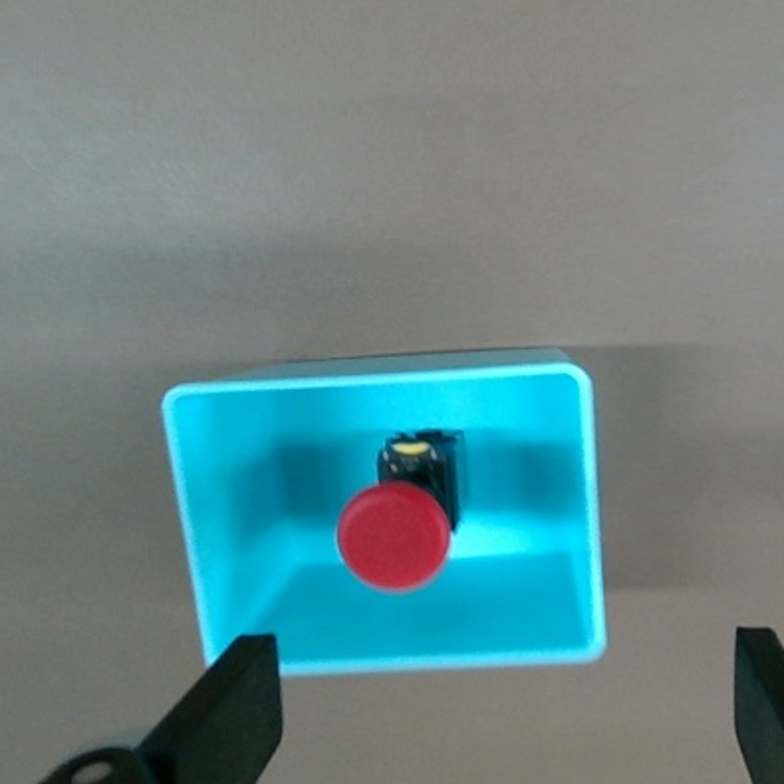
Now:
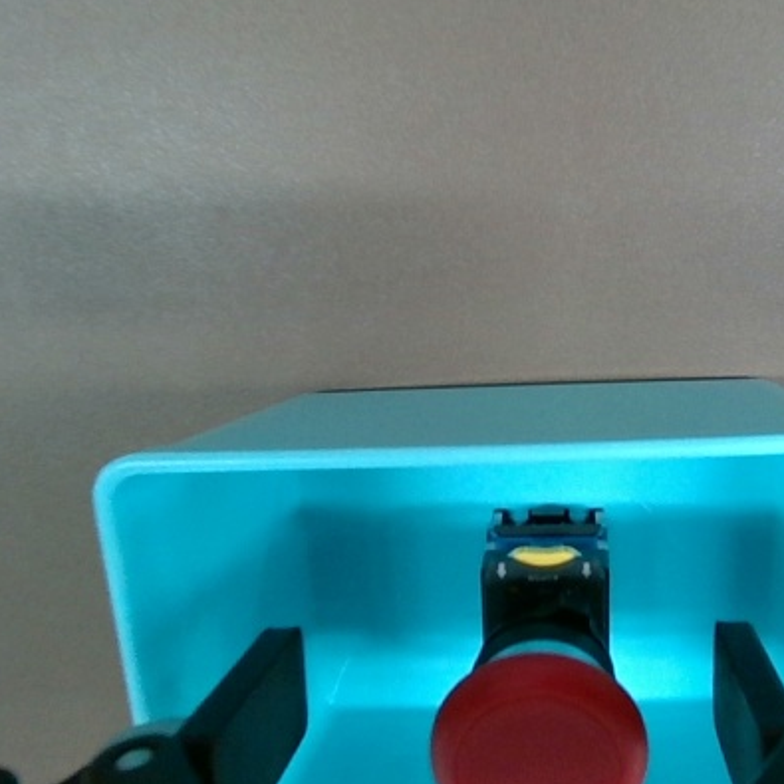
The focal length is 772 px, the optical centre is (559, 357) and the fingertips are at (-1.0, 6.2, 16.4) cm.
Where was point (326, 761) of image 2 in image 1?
[294, 589]
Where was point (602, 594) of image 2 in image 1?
[445, 474]
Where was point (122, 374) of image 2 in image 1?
[167, 355]
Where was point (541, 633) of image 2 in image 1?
[402, 481]
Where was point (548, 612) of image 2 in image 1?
[409, 475]
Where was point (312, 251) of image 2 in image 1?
[280, 276]
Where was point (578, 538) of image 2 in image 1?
[436, 442]
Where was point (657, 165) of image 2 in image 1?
[484, 218]
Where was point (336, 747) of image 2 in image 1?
[303, 583]
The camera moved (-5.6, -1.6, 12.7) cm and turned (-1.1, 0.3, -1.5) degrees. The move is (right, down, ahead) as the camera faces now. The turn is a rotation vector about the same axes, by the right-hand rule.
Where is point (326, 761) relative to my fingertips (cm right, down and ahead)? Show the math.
In image 1: (294, 589)
Lens distortion: small
With the camera's turn undone = (294, 589) rotated by (1.1, -0.3, 1.5) degrees = (285, 566)
Shift in y = 566 − 761 = -195 px
Pixels from centre = 566 − 357 = 209 px
Depth = (focal length × move down − pixels from centre × move ahead) / shift = (772 × (-1.6) − 209 × 12.7) / (-195) = (-1235.2 − 2654.3) / (-195) = -3889.5 / (-195) = 19.9 cm
Right of the camera = (x − centre x) × depth / focal length = (326 − 559) × 19.9 / 772 = -6.0 cm
Down from the camera = (y − centre y) × depth / focal length = (761 − 357) × 19.9 / 772 = 10.4 cm
Offset = (right, down, depth) − fingertips = (-6.0, 10.4, 19.9) − (-1.0, 6.2, 16.4) = (-5.0, 4.2, 3.5) cm
Would closing now pinch that exact spot? no
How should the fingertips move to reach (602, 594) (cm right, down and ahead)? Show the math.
In image 1: (445, 474)
Lens distortion: small
With the camera's turn undone = (445, 474) rotated by (1.1, -0.3, 1.5) degrees = (438, 456)
Shift in x = 438 − 602 = -164 px
Pixels from centre = 438 − 559 = -121 px
Depth = (focal length × move right − pixels from centre × move ahead) / shift = (772 × (-5.6) − (-121) × 12.7) / (-164) = (-4323.2 − (-1536.7)) / (-164) = -2786.5 / (-164) = 17.0 cm
Right of the camera = (x − centre x) × depth / focal length = (602 − 559) × 17.0 / 772 = 0.9 cm
Down from the camera = (y − centre y) × depth / focal length = (594 − 357) × 17.0 / 772 = 5.2 cm
Offset = (right, down, depth) − fingertips = (0.9, 5.2, 17.0) − (-1.0, 6.2, 16.4) = (1.9, -1.0, 0.6) cm
Would closing now pinch that exact spot? maybe
